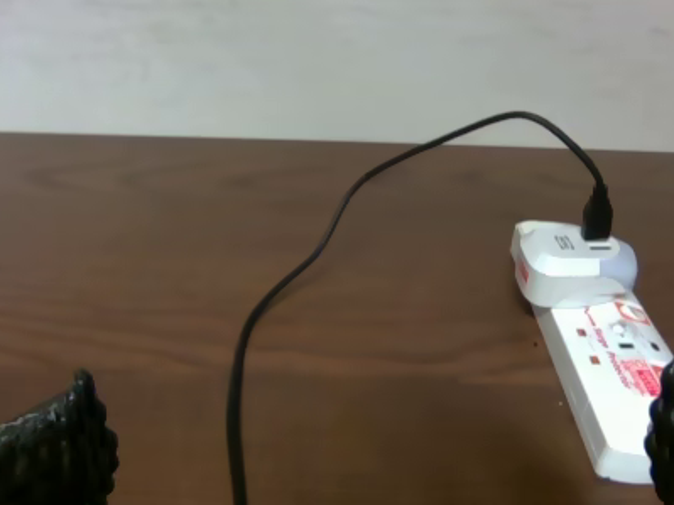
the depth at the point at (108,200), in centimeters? around 51.4 centimeters
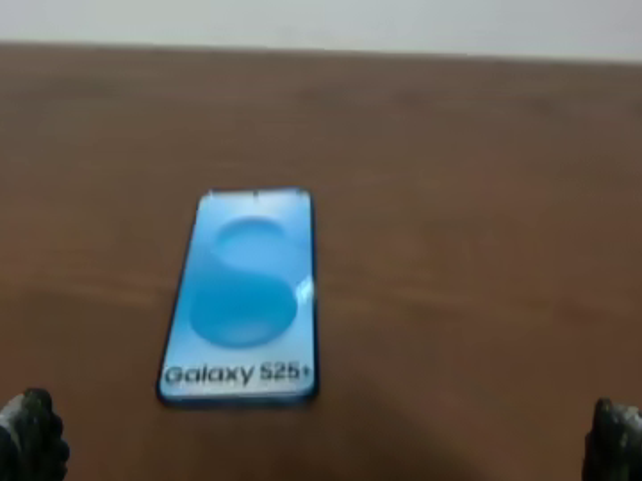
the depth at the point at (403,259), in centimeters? around 34.4 centimeters
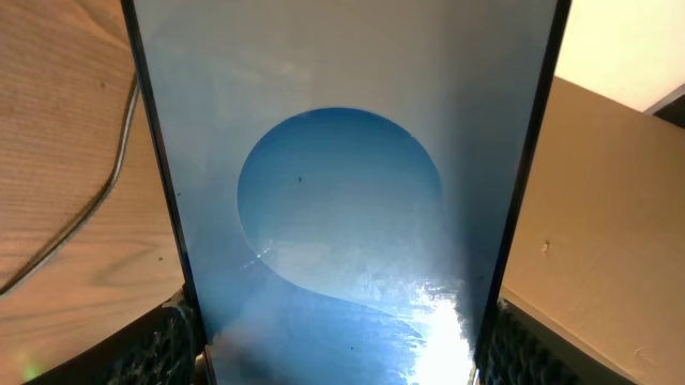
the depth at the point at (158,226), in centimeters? around 35.2 centimeters
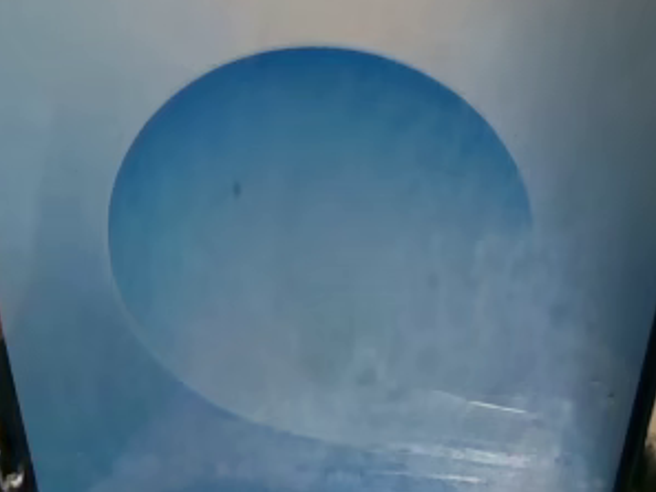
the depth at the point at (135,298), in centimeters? around 8.1 centimeters
